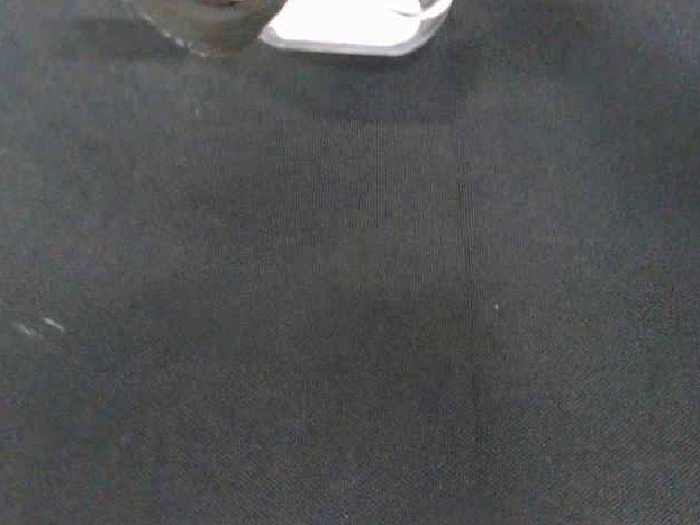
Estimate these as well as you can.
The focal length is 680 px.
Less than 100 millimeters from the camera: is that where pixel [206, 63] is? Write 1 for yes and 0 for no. 0
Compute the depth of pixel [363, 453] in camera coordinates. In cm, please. 15.2 centimeters.
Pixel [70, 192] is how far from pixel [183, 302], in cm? 4.2 centimeters.
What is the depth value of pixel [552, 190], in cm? 17.8 centimeters.
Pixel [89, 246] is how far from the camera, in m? 0.169 meters.
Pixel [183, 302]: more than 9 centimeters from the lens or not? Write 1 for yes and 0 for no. 1
